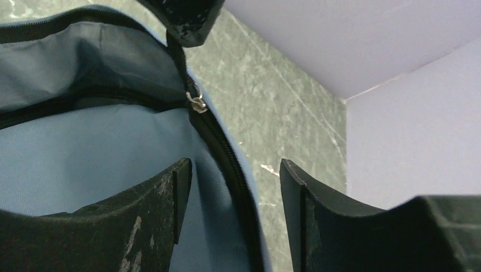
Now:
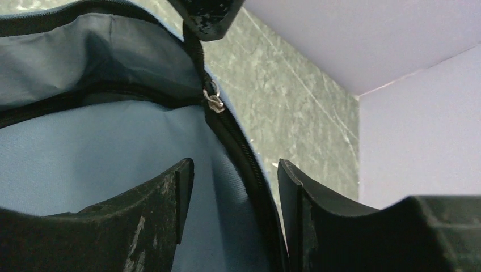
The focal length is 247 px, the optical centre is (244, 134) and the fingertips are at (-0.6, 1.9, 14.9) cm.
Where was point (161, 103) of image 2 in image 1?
[150, 106]
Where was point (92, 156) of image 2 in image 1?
[83, 158]
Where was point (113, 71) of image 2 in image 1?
[103, 76]
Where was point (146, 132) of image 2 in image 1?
[135, 135]
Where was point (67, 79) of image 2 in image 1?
[59, 84]
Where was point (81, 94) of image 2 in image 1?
[72, 98]
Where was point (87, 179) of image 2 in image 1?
[79, 179]
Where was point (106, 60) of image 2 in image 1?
[96, 66]
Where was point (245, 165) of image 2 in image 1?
[228, 166]
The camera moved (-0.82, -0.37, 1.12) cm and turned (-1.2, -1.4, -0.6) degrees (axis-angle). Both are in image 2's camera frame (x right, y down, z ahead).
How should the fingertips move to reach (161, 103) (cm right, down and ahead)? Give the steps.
Match in image 1: (150, 106)
Lens distortion: small
Without the rotation = (150, 106) rotated by (1.2, 1.4, 0.6) degrees = (157, 100)
Disparity in x = 157 - 161 = -4 px, too small to triangulate
Estimated depth ≈ 20.5 cm
Right of the camera = (x - centre x) · depth / focal length = (161 - 244) · 20.5 / 247 = -6.9 cm
Down from the camera = (y - centre y) · depth / focal length = (103 - 134) · 20.5 / 247 = -2.6 cm
From the fingertips = (right, down, depth) - fingertips = (-6.9, -2.6, 20.5) - (-0.6, 1.9, 14.9) = (-6.3, -4.5, 5.6) cm
Between the fingers? no
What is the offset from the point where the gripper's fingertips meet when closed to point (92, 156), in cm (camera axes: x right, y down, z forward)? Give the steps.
Match in image 1: (83, 158)
Lens distortion: small
Without the rotation = (83, 158) rotated by (1.2, 1.4, 0.6) degrees = (92, 151)
Disparity in y = 151 - 156 = -5 px, too small to triangulate
Estimated depth ≈ 17.9 cm
Right of the camera ≈ -11.2 cm
Down from the camera ≈ 1.6 cm
From the fingertips = (right, down, depth) - fingertips = (-11.2, 1.6, 17.9) - (-0.6, 1.9, 14.9) = (-10.6, -0.3, 3.0) cm
Between the fingers? no
